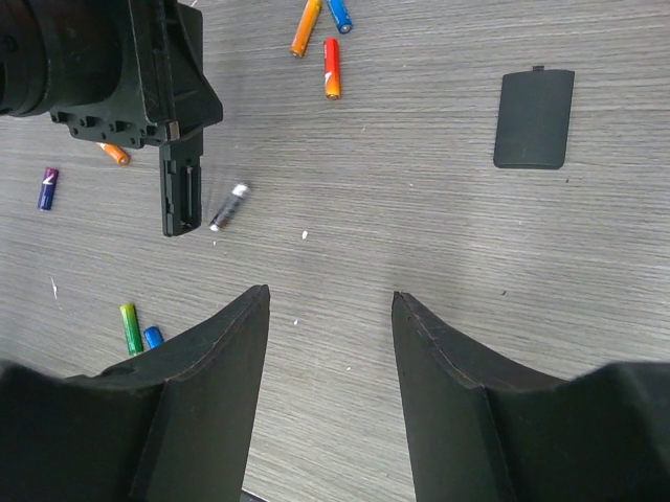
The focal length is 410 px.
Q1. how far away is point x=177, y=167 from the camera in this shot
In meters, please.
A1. Point x=177, y=167 sits about 0.274 m away.

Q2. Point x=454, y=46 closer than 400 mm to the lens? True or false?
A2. true

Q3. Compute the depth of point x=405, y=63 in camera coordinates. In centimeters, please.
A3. Looks like 27.3 cm.

